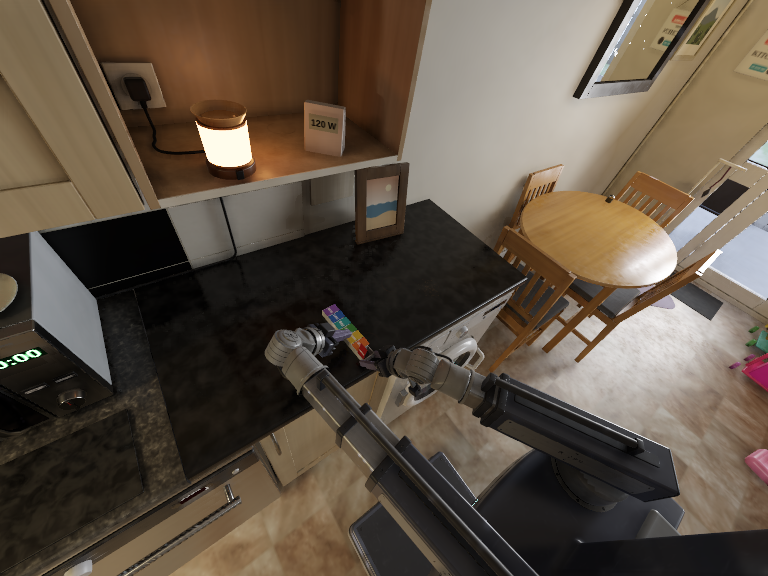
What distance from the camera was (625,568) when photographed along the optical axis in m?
0.435

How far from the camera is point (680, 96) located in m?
2.599

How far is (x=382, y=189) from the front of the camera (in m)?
1.143

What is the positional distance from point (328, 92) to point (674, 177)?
3.452 meters

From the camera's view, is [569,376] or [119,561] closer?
[119,561]

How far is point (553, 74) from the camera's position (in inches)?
57.09

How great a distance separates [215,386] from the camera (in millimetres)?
773

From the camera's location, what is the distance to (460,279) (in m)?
1.170

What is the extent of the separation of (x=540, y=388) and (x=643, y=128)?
2533mm

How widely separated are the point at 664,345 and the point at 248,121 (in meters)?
3.091

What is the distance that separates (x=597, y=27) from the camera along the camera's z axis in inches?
55.43

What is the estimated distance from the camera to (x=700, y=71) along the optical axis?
2.463 meters

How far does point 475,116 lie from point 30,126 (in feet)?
4.516

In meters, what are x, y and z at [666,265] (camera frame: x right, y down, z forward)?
(1.615, -0.129, 1.746)

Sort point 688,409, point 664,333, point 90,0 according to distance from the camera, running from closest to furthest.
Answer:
point 90,0 < point 688,409 < point 664,333

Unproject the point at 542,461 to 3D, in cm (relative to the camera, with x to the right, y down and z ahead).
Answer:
(35.2, 38.5, 67.7)

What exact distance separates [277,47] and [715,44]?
349.6 cm

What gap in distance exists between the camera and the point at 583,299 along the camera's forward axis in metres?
1.927

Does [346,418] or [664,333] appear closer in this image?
[346,418]

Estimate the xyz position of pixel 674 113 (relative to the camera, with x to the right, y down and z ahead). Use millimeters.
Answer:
(2533, -1521, 2663)

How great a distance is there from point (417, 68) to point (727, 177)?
3.457 metres

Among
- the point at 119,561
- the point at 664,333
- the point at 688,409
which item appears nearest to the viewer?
the point at 119,561
